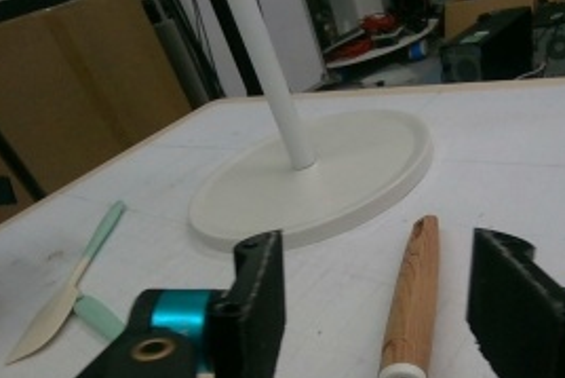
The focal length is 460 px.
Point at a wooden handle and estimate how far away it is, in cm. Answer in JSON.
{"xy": [414, 307], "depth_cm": 20.0}
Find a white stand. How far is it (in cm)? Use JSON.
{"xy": [304, 191], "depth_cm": 34.5}
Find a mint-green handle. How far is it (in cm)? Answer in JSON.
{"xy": [108, 222], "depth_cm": 43.2}
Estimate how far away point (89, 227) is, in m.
0.458
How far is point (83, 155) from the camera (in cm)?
193.9
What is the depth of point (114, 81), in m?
1.963
